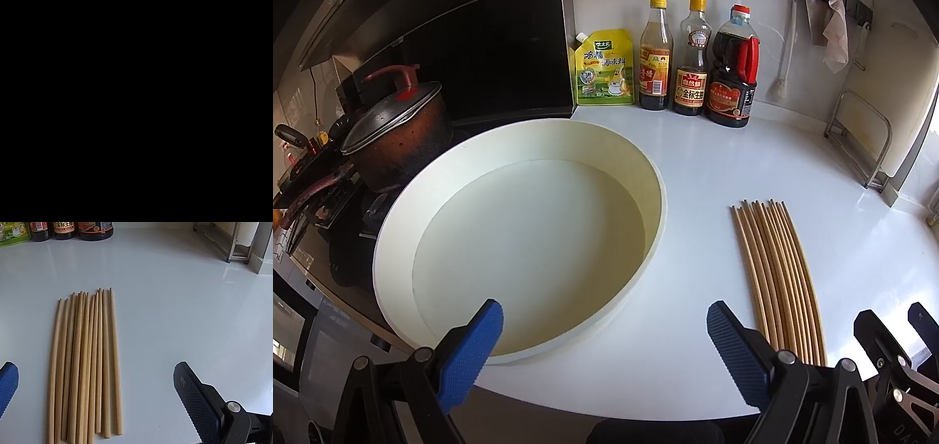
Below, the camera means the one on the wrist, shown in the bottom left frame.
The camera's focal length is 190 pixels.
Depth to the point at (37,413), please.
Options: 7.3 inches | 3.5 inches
7.3 inches
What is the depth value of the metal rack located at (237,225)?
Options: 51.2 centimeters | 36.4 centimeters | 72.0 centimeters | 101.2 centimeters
36.4 centimeters
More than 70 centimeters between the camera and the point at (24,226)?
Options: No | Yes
No
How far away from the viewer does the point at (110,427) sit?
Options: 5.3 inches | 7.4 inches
7.4 inches
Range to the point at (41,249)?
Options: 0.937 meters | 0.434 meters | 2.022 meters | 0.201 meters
0.434 meters
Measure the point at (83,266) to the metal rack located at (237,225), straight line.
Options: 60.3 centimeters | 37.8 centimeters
37.8 centimeters
